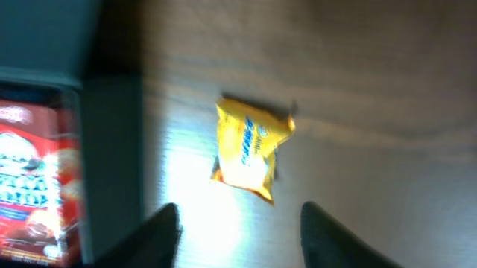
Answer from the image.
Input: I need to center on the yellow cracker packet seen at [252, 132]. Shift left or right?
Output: right
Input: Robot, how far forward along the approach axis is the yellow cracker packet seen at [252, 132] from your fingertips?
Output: 3.6 in
